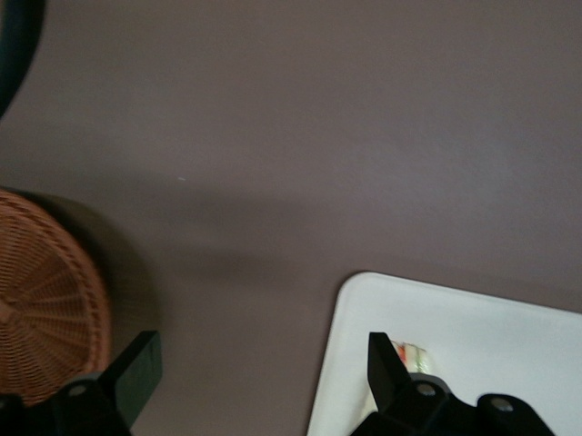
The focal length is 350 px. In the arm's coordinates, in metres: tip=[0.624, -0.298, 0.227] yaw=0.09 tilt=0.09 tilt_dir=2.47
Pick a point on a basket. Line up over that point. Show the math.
Basket: at (45, 301)
Spot straight below the gripper: (294, 248)
Error right in the image ≈ -0.277 m
Error up in the image ≈ -0.055 m
Image right, in the arm's axes = (cos(yaw), sin(yaw)) = (cos(0.09), sin(0.09)) = (0.996, 0.090)
Image up, in the arm's axes = (-sin(yaw), cos(yaw)) = (-0.090, 0.996)
Move = error right × image right + error up × image up = -0.277 × (0.996, 0.090) + (-0.055) × (-0.090, 0.996) = (-0.271, -0.080) m
Goal = tip + move = (0.624, -0.298) + (-0.271, -0.080) = (0.353, -0.378) m
Distance to move = √((-0.271)² + (-0.080)²) = 0.283 m
Lined up before moving (within 0.02 m)? 0.283 ≥ 0.02, so no
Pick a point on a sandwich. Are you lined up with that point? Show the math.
Sandwich: at (414, 352)
Spot straight below the gripper: (294, 248)
Error right in the image ≈ 0.132 m
Error up in the image ≈ -0.119 m
Image right, in the arm's axes = (cos(yaw), sin(yaw)) = (cos(0.09), sin(0.09)) = (0.996, 0.090)
Image up, in the arm's axes = (-sin(yaw), cos(yaw)) = (-0.090, 0.996)
Move = error right × image right + error up × image up = 0.132 × (0.996, 0.090) + (-0.119) × (-0.090, 0.996) = (0.142, -0.107) m
Goal = tip + move = (0.624, -0.298) + (0.142, -0.107) = (0.766, -0.405) m
Distance to move = √(0.142² + (-0.107)²) = 0.178 m
Lined up (within 0.02 m)? 0.178 ≥ 0.02, so no
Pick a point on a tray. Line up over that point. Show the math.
Tray: at (473, 328)
Spot straight below the gripper: (294, 248)
Error right in the image ≈ 0.197 m
Error up in the image ≈ -0.091 m
Image right, in the arm's axes = (cos(yaw), sin(yaw)) = (cos(0.09), sin(0.09)) = (0.996, 0.090)
Image up, in the arm's axes = (-sin(yaw), cos(yaw)) = (-0.090, 0.996)
Move = error right × image right + error up × image up = 0.197 × (0.996, 0.090) + (-0.091) × (-0.090, 0.996) = (0.204, -0.073) m
Goal = tip + move = (0.624, -0.298) + (0.204, -0.073) = (0.828, -0.371) m
Distance to move = √(0.204² + (-0.073)²) = 0.217 m
Lined up before moving (within 0.02 m)? 0.217 ≥ 0.02, so no
